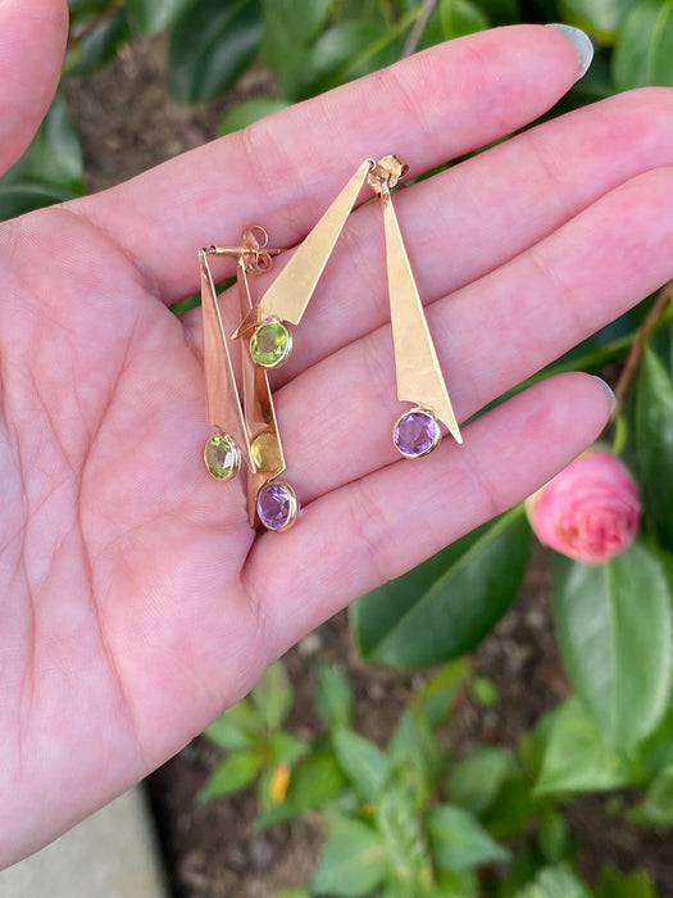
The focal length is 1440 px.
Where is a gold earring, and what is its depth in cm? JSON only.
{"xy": [412, 332], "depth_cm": 21.6}
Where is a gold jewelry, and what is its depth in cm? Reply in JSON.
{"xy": [255, 391], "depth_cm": 22.9}
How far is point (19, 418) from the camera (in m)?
0.223
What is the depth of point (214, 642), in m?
0.214
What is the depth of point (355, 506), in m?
0.219
